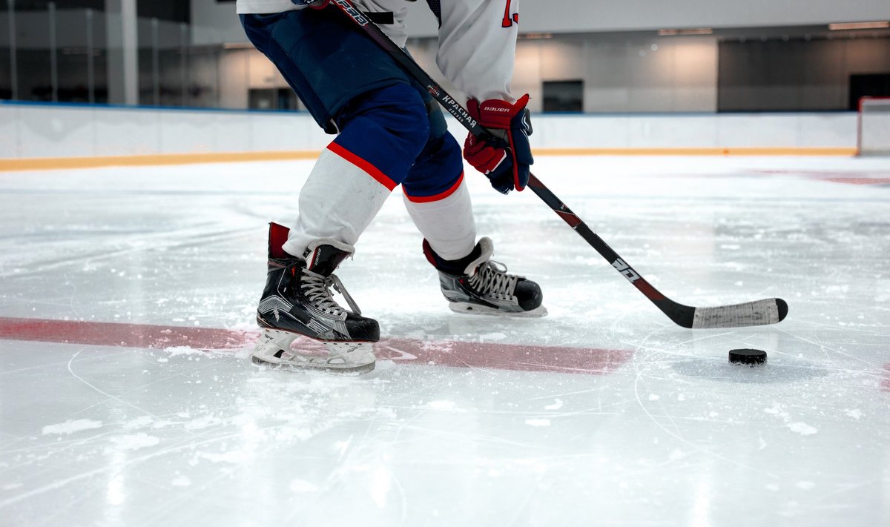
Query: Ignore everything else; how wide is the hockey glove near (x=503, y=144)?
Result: 0.15 metres.
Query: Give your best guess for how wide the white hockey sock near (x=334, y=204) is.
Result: 0.16 metres.
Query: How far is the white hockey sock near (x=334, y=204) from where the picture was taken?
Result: 2.91 metres.
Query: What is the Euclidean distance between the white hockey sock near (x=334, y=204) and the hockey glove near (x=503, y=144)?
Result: 0.49 metres.
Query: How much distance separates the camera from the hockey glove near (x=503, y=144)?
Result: 3.22 metres.
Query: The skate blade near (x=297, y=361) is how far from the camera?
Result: 2.92 metres.
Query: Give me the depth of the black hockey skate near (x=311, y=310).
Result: 2.93 metres.
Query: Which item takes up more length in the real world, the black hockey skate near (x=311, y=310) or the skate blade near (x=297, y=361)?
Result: The black hockey skate.
